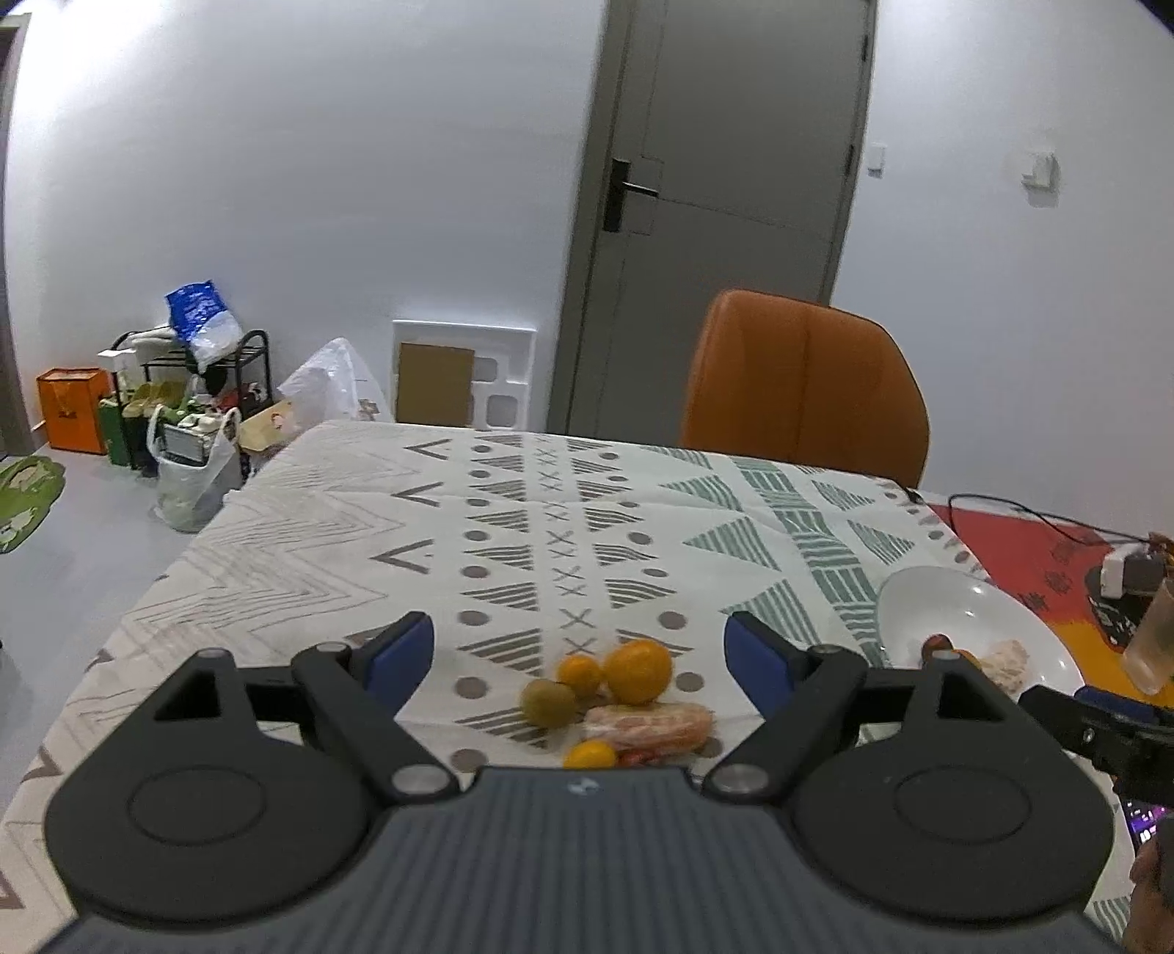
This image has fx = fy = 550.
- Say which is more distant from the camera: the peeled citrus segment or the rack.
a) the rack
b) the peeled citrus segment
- a
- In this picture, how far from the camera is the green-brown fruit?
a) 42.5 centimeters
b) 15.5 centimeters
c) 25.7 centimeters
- c
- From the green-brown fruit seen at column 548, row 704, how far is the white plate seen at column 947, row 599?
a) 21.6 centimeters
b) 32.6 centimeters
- b
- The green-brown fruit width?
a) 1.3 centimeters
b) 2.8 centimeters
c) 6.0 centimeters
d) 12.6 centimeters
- b
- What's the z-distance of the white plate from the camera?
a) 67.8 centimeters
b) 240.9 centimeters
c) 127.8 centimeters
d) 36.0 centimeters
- d
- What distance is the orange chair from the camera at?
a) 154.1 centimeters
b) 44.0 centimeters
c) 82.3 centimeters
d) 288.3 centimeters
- c
